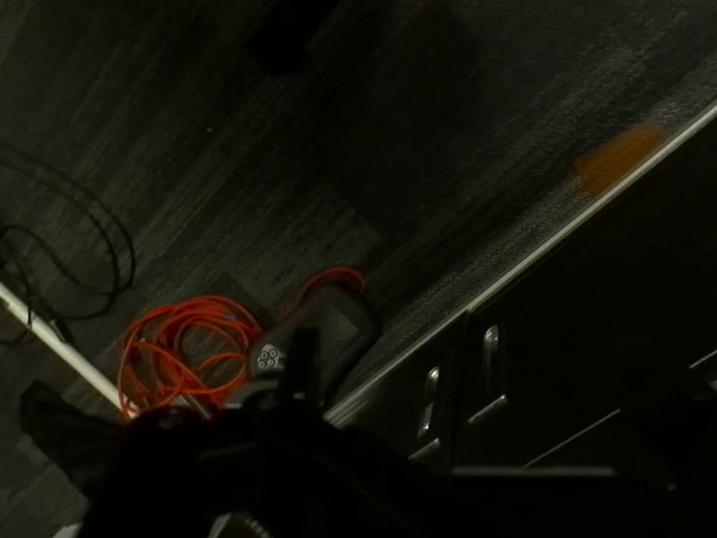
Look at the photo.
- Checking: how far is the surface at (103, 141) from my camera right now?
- approximately 1.096 metres
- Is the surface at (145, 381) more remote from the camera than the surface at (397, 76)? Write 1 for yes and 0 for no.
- 1
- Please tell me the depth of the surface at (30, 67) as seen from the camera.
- approximately 1.070 metres
